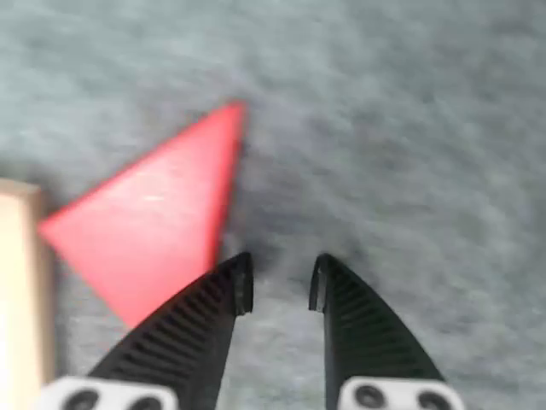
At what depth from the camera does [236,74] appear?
104mm

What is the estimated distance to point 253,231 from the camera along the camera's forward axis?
0.12 meters

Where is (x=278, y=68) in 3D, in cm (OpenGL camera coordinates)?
(0.2, 3.5, -10.3)

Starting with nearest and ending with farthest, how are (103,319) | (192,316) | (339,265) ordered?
(192,316) → (339,265) → (103,319)

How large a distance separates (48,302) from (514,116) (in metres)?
0.16

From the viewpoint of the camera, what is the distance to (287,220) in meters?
0.12

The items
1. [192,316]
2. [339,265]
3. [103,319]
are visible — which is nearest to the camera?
[192,316]

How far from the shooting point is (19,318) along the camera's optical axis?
0.444ft

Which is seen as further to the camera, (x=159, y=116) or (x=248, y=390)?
(x=248, y=390)

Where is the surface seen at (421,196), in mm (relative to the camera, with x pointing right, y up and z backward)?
(45, 1, -115)

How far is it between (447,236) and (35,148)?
127mm

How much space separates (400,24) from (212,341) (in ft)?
0.29

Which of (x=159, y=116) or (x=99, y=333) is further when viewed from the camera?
(x=99, y=333)

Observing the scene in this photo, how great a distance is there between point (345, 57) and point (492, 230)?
0.226 feet

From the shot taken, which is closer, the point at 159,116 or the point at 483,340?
the point at 159,116

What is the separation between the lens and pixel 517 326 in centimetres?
13.1

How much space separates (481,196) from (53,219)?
129mm

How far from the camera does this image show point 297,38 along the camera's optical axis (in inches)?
3.91

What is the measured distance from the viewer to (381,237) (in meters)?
0.12

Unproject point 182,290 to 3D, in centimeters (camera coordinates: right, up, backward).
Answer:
(-2.3, -2.4, -10.4)

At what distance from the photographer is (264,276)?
129 millimetres

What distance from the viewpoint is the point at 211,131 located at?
0.11m
